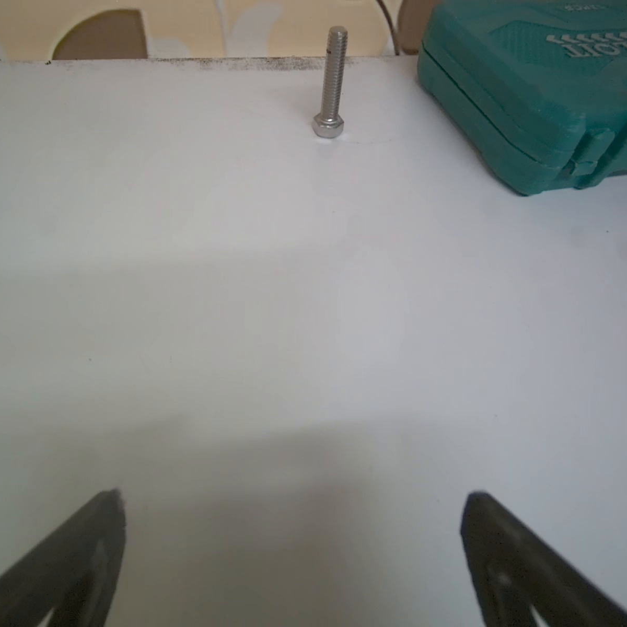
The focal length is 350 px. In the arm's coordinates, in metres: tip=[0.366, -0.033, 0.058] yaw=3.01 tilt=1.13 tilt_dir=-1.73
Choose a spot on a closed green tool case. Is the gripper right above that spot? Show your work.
Closed green tool case: at (608, 109)
Where the gripper would land: (287, 534)
Gap right in the image ≈ 0.189 m
Gap up in the image ≈ 0.198 m
Image right, in the arm's axes = (cos(yaw), sin(yaw)) = (cos(3.01), sin(3.01)) = (-0.991, 0.131)
Image up, in the arm's axes = (-sin(yaw), cos(yaw)) = (-0.131, -0.991)
Move = gap right × image right + gap up × image up = 0.189 × (-0.991, 0.131) + 0.198 × (-0.131, -0.991) = (-0.213, -0.171) m
New position = tip + move = (0.366, -0.033) + (-0.213, -0.171) = (0.153, -0.204) m
Distance to move = √((-0.213)² + (-0.171)²) = 0.273 m
Lined up (within 0.02 m)? 0.273 ≥ 0.02, so no
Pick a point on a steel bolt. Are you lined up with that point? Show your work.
Steel bolt: at (331, 88)
Where the gripper would land: (287, 534)
Gap right in the image ≈ 0.028 m
Gap up in the image ≈ 0.255 m
Image right, in the arm's axes = (cos(yaw), sin(yaw)) = (cos(3.01), sin(3.01)) = (-0.991, 0.131)
Image up, in the arm's axes = (-sin(yaw), cos(yaw)) = (-0.131, -0.991)
Move = gap right × image right + gap up × image up = 0.028 × (-0.991, 0.131) + 0.255 × (-0.131, -0.991) = (-0.061, -0.249) m
New position = tip + move = (0.366, -0.033) + (-0.061, -0.249) = (0.305, -0.282) m
Distance to move = √((-0.061)² + (-0.249)²) = 0.256 m
Lined up (within 0.02 m)? 0.256 ≥ 0.02, so no
